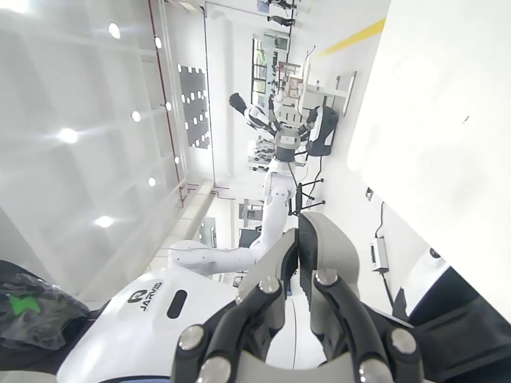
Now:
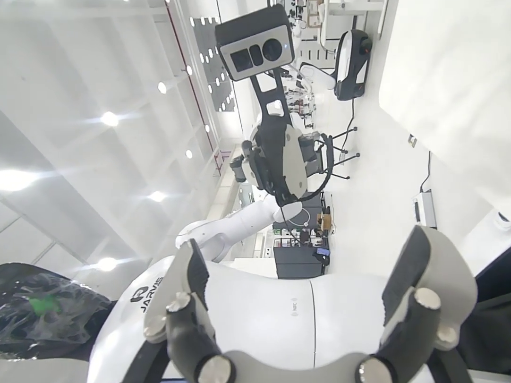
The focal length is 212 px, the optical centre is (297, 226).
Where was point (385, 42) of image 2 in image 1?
[349, 119]
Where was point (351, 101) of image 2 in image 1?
[319, 158]
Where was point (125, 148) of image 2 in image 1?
[78, 166]
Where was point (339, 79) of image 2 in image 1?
[311, 139]
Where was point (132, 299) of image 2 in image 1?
[129, 300]
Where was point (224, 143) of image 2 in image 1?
[192, 177]
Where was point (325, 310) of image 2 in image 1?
[306, 319]
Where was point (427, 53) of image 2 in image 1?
[380, 139]
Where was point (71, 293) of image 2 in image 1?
[54, 295]
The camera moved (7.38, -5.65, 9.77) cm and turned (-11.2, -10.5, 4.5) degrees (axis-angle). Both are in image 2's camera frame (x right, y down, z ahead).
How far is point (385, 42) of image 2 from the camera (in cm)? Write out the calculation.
Match in image 1: (349, 119)
Lens distortion: small
Without the rotation = (349, 119) rotated by (11.2, 10.5, -4.5) degrees = (391, 44)
Shift in x = 391 - 385 = 6 px, too small to triangulate
Estimated depth ≈ 205.4 cm
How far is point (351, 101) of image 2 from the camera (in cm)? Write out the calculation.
Match in image 1: (319, 158)
Lens distortion: small
Without the rotation = (319, 158) rotated by (11.2, 10.5, -4.5) degrees = (356, 101)
Shift in x = 356 - 351 = 5 px, too small to triangulate
Estimated depth ≈ 313.2 cm
